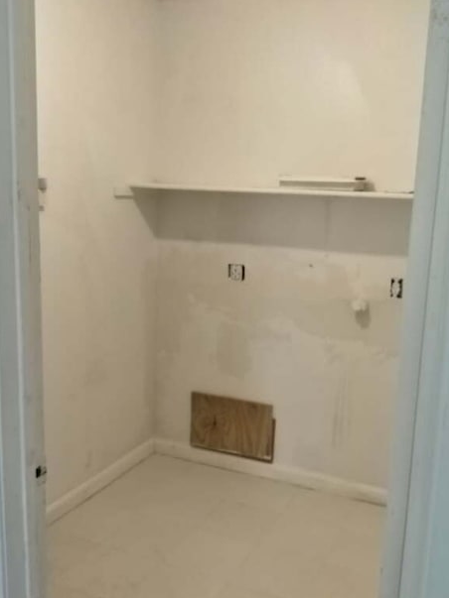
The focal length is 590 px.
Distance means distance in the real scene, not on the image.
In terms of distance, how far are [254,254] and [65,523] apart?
64.1 inches

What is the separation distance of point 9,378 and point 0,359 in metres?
0.04

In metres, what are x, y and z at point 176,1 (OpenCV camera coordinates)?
(-0.25, -1.55, 3.11)

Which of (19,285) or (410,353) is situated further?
(19,285)

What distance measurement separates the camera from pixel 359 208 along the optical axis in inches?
114

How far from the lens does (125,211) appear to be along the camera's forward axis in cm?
309

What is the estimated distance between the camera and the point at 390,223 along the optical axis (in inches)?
112

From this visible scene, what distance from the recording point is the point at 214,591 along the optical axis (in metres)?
2.33

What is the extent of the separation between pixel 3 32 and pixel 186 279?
92.8 inches

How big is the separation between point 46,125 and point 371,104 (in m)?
1.48

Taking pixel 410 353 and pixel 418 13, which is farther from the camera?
pixel 418 13

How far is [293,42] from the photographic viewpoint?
2.90 m

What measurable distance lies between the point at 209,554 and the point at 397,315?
1.43 metres

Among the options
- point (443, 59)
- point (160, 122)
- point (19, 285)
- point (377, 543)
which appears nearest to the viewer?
point (443, 59)

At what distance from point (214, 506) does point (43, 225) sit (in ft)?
5.25

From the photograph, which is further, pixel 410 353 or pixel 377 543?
pixel 377 543

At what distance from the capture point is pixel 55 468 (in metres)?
2.77

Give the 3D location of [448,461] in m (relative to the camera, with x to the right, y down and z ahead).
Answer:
(0.29, 0.21, 0.75)

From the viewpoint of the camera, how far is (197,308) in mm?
3349

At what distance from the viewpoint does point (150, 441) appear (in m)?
3.52

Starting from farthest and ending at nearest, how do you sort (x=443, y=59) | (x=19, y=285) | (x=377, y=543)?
(x=377, y=543), (x=19, y=285), (x=443, y=59)

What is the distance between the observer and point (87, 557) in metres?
2.53

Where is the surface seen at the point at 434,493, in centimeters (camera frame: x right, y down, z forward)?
(28, 26, 76)
